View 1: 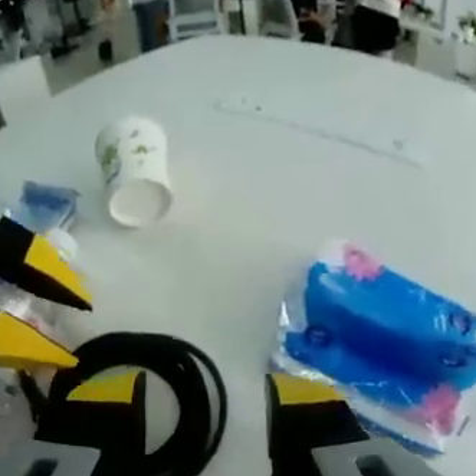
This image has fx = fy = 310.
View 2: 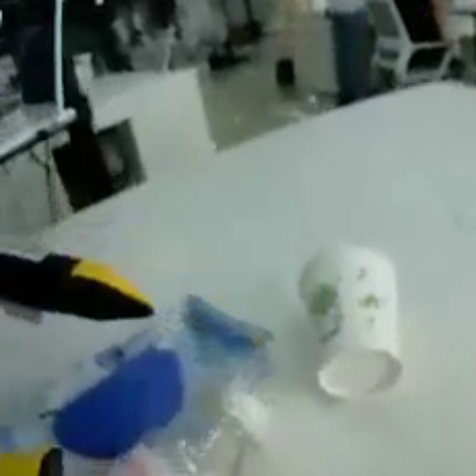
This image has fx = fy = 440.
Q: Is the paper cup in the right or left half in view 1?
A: left
